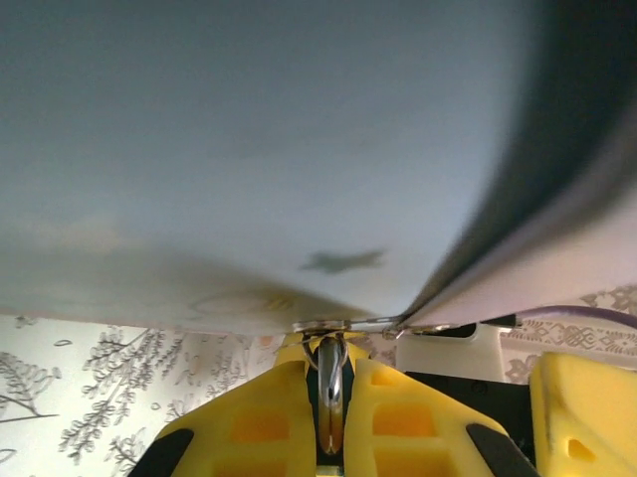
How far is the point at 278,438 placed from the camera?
0.06 metres

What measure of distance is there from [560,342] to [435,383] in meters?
0.53

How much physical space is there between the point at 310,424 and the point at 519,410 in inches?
4.71

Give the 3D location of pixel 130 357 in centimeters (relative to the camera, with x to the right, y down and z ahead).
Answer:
(-6.6, 4.1, 13.2)

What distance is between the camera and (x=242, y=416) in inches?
2.71

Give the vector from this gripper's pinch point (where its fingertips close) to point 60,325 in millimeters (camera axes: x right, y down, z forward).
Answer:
(-72, -11, 9)

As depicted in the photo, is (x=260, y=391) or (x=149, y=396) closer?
(x=260, y=391)

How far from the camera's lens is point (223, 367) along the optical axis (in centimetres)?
20.4

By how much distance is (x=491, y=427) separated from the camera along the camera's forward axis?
0.06 metres

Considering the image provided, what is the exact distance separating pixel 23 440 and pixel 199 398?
0.299ft

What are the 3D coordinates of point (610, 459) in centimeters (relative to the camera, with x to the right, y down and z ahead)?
(6.0, 4.6, 7.9)

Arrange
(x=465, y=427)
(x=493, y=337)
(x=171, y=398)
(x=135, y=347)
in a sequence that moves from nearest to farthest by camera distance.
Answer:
(x=465, y=427) → (x=135, y=347) → (x=171, y=398) → (x=493, y=337)

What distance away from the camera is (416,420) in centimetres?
7.1

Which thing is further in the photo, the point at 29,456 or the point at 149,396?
the point at 149,396

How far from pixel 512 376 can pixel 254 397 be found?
2.042 feet

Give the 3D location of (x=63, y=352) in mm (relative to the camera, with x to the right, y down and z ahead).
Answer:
(-71, 31, 105)

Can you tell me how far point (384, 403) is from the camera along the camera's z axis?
0.07 m

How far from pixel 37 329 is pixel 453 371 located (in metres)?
0.15

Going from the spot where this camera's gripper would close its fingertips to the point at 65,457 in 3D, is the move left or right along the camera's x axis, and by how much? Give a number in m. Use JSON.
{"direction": "left", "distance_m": 0.075}

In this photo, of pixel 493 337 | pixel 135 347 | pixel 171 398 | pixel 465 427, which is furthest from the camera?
pixel 493 337

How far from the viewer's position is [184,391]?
6.62 inches

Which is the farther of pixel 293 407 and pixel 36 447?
pixel 36 447

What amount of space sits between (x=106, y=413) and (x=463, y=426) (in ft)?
0.37

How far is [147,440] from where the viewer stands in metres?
0.15

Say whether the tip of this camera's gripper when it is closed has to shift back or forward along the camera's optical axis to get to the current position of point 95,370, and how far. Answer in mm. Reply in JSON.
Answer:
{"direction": "forward", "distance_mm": 23}

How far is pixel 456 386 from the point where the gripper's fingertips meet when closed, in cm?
8.9

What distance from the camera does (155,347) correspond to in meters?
0.15
